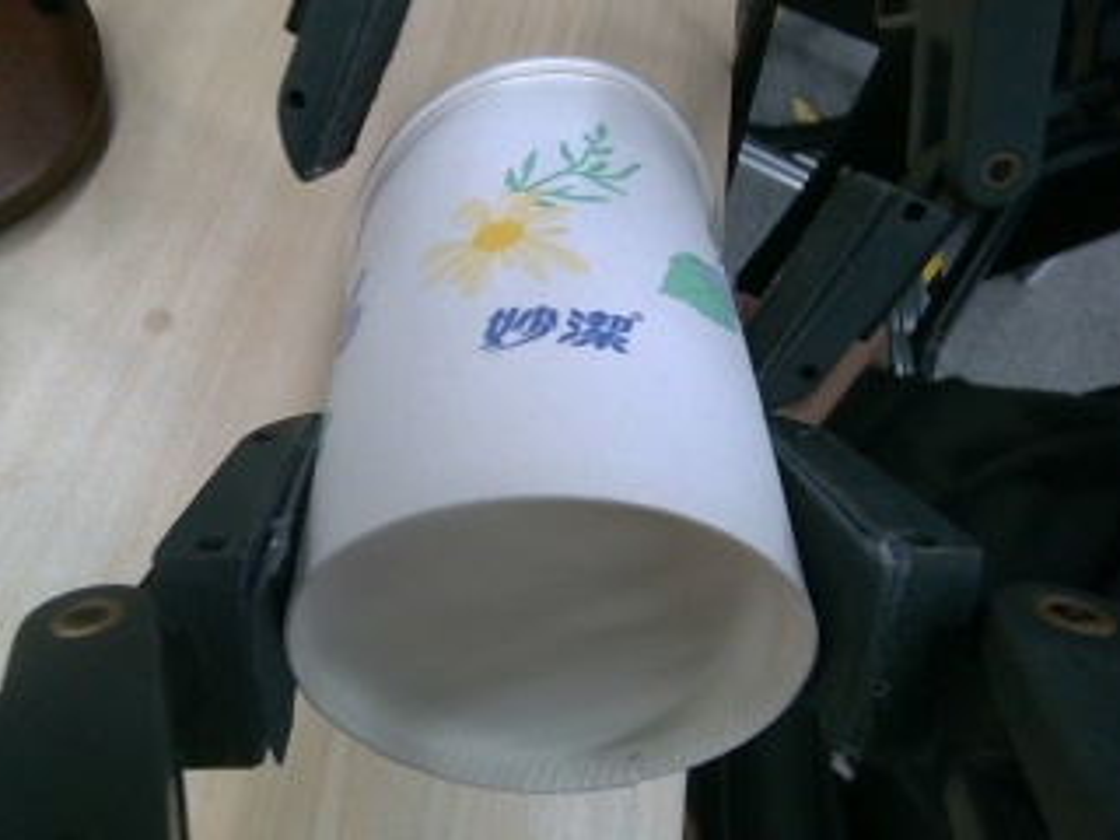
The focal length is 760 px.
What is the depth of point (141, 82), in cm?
19.7
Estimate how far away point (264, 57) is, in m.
0.214
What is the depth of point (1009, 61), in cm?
9.8
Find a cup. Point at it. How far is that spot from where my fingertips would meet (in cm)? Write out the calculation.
Where the fingertips would meet: at (523, 471), depth ≈ 11.4 cm
Cup: at (551, 435), depth ≈ 6.2 cm
Forward = object depth − fingertip depth = 6.2 − 11.4 = -5.2 cm
Right of the fingertips ≈ -0.2 cm
Down from the fingertips ≈ -0.6 cm
Total distance = √(forward² + right² + down²) = √((-5.2)² + (-0.2)² + (-0.6)²) = 5.2 cm
